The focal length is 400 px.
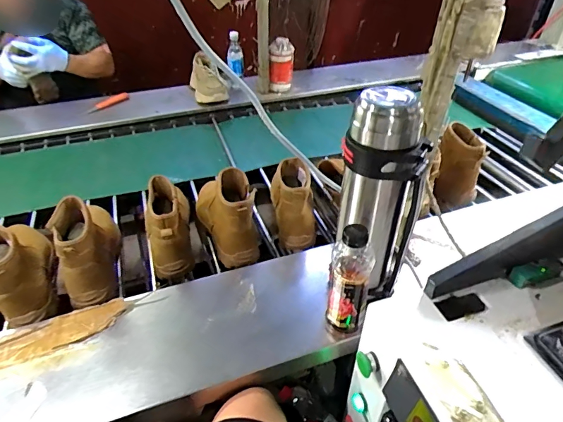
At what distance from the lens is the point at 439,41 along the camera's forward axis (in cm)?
63.5

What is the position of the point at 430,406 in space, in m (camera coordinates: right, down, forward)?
(0.181, 0.238, 0.488)

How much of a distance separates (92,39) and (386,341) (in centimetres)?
150.0

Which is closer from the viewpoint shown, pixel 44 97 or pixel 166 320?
pixel 166 320

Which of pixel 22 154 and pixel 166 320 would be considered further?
pixel 22 154

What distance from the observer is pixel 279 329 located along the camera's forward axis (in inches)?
28.12

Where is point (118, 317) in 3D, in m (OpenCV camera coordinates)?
(-0.299, 0.195, 0.737)

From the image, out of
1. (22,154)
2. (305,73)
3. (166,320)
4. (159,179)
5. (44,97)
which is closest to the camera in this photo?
(166,320)

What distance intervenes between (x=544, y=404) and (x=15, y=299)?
2.663 ft

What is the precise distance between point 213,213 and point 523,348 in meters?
0.63

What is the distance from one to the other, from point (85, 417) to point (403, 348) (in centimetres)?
48.0

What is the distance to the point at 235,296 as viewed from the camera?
78.3 centimetres

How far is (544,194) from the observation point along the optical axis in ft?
3.50

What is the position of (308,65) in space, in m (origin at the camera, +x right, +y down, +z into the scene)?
(0.117, -0.630, 1.734)

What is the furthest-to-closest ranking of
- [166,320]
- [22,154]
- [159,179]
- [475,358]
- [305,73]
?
1. [305,73]
2. [22,154]
3. [159,179]
4. [166,320]
5. [475,358]

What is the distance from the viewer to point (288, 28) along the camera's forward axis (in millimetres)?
1741

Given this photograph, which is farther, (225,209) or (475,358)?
(225,209)

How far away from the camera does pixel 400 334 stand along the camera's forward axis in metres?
0.56

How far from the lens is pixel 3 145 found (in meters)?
1.06

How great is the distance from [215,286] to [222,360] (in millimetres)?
169

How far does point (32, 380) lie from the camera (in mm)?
635

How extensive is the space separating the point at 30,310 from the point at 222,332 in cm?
35.3

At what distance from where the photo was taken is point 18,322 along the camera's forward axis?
2.360 feet
